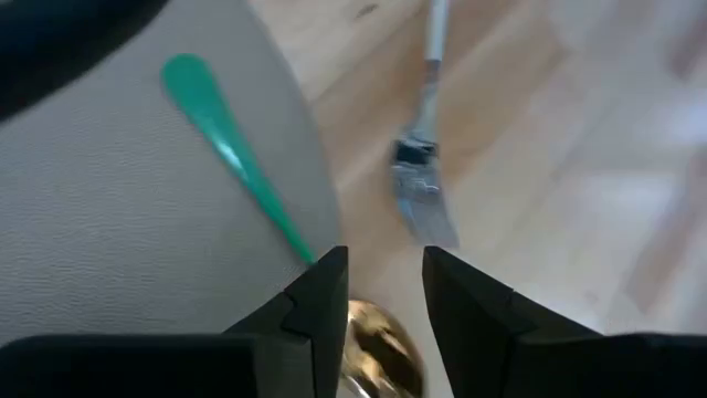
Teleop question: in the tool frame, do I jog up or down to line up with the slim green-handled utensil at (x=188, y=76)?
up
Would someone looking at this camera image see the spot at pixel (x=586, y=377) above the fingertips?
no
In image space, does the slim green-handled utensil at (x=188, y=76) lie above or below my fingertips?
above
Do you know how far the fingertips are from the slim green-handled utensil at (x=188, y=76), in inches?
approximately 4 in
